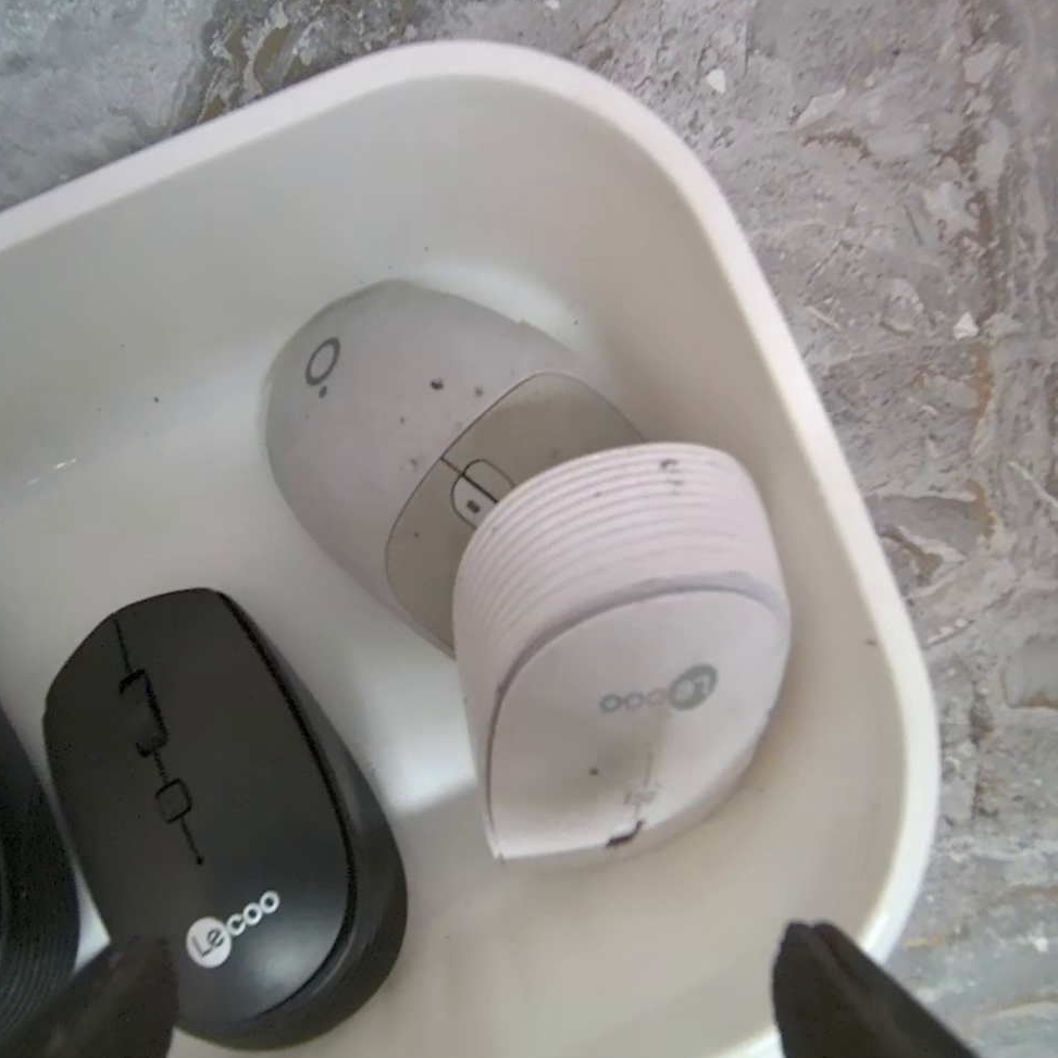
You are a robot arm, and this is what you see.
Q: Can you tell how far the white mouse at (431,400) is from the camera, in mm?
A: 143 mm
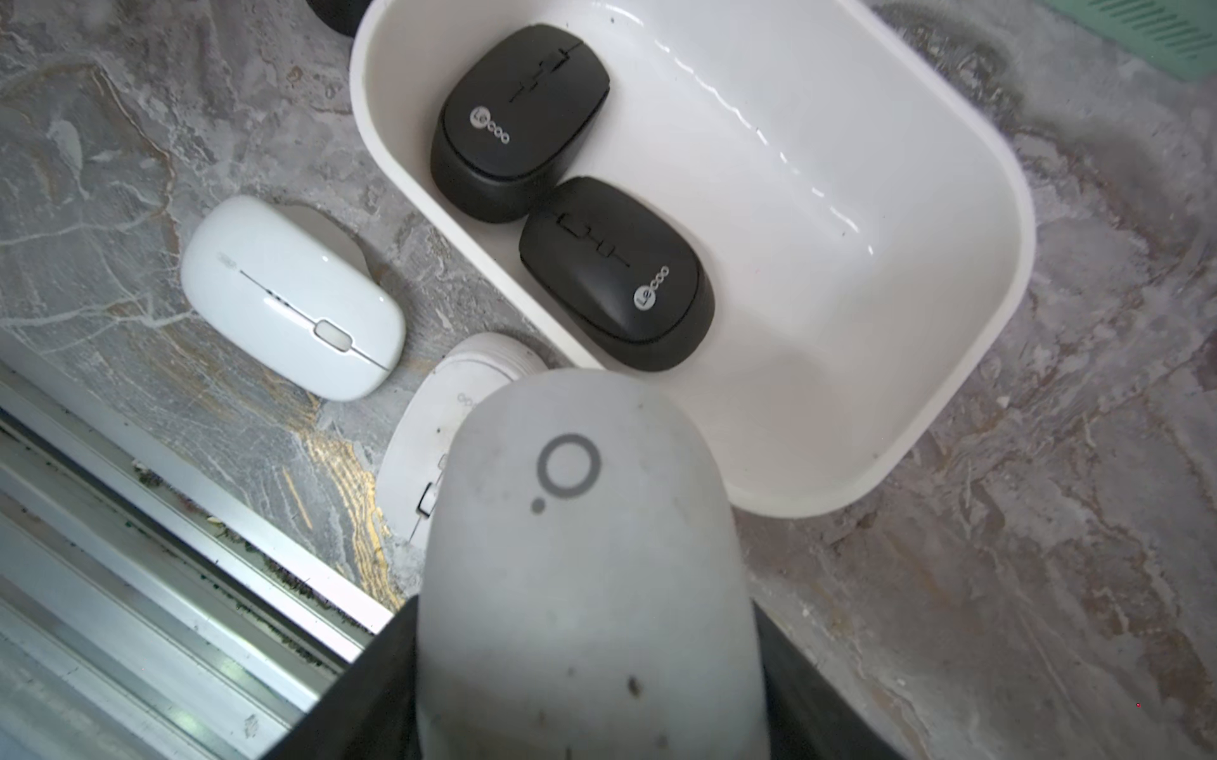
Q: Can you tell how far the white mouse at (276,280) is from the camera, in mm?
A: 186 mm
